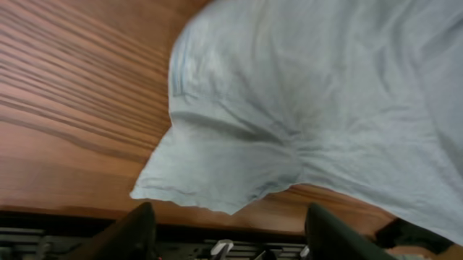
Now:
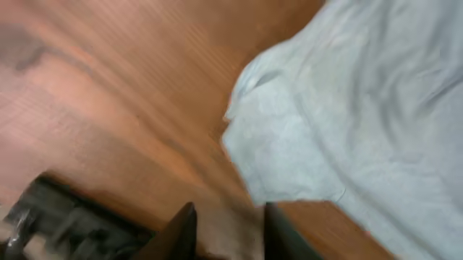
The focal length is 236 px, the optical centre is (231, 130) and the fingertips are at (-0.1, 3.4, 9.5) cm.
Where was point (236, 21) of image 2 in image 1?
out of view
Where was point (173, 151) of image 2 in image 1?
[122, 160]
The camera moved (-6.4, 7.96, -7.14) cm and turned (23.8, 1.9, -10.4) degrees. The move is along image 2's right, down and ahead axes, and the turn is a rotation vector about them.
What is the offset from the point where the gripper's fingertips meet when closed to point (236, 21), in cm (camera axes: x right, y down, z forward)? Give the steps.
In image 1: out of view, so can't triangulate
Depth by eye ≈ 25.5 cm
Right of the camera ≈ 0.6 cm
Down from the camera ≈ -12.0 cm
From the fingertips = (right, down, depth) − fingertips = (0.6, -12.0, 25.5) − (-0.1, 3.4, 9.5) = (0.7, -15.4, 16.0) cm
Between the fingers? no
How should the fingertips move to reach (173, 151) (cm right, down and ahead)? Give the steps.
In image 1: (122, 160)
Lens distortion: small
With the camera's turn undone = (122, 160) rotated by (-23.8, -1.9, 10.4) degrees = (83, 247)
Shift in y = 247 − 151 = 96 px
Pixels from centre = 247 − 130 = 117 px
Depth = (focal length × move down − pixels from centre × move ahead) / shift = (236 × 7.96 − 117 × (-7.14)) / 96 = (1878.56 − (-835.38)) / 96 = 2713.94 / 96 = 28.3 cm
Right of the camera = (x − centre x) × depth / focal length = (173 − 231) × 28.3 / 236 = -7.0 cm
Down from the camera = (y − centre y) × depth / focal length = (151 − 130) × 28.3 / 236 = 2.5 cm
From the fingertips = (right, down, depth) − fingertips = (-7.0, 2.5, 28.3) − (-0.1, 3.4, 9.5) = (-6.9, -0.9, 18.8) cm
Between the fingers? no
